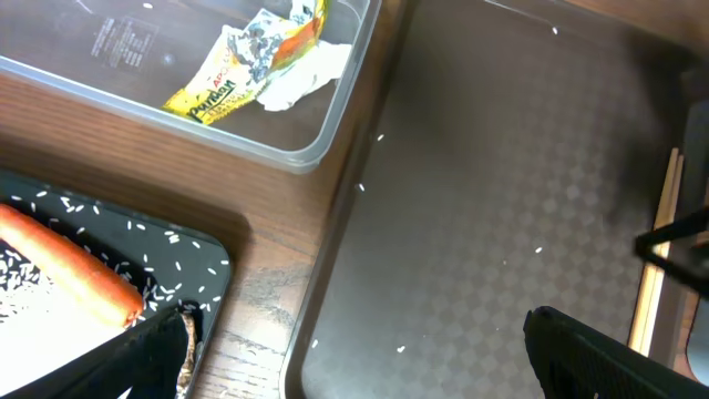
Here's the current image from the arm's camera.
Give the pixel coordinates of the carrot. (67, 266)
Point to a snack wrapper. (239, 77)
